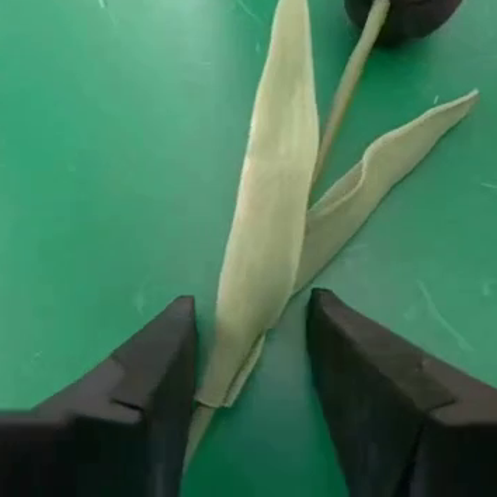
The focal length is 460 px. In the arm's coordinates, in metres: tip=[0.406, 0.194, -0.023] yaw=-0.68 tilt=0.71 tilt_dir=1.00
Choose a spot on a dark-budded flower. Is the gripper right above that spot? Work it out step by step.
Dark-budded flower: at (268, 229)
Where the gripper would land: (255, 322)
Offset right in the image ≈ 0.003 m
Offset up in the image ≈ 0.015 m
Image right, in the arm's axes = (cos(yaw), sin(yaw)) = (cos(-0.68), sin(-0.68)) = (0.778, -0.629)
Image up, in the arm's axes = (-sin(yaw), cos(yaw)) = (0.629, 0.778)
Move = offset right * image right + offset up * image up = 0.003 * (0.778, -0.629) + 0.015 * (0.629, 0.778) = (0.012, 0.010) m
New position = tip + move = (0.406, 0.194) + (0.012, 0.010) = (0.418, 0.204) m
Length of the move = sqrt(0.012^2 + 0.010^2) = 0.016 m
Lined up (within 0.02 m)? 0.016 < 0.02, so yes
